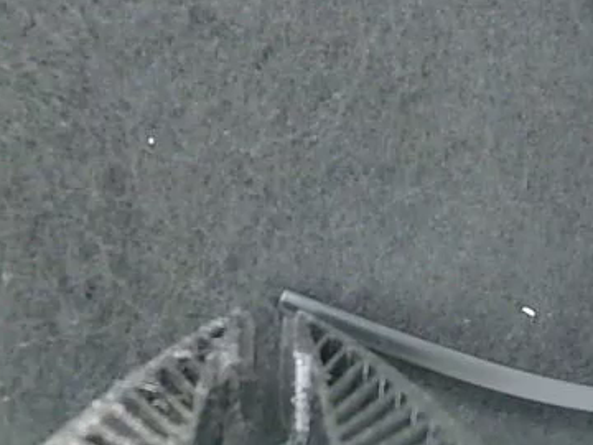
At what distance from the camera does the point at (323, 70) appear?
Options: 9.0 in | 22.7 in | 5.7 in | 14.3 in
5.7 in

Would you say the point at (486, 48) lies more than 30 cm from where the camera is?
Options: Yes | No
No

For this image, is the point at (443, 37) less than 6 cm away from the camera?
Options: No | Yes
No

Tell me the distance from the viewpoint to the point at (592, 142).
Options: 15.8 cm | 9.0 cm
15.8 cm

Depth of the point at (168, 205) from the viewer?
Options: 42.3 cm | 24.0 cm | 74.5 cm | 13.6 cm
13.6 cm

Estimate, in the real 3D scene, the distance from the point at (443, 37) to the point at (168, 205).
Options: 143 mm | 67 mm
67 mm

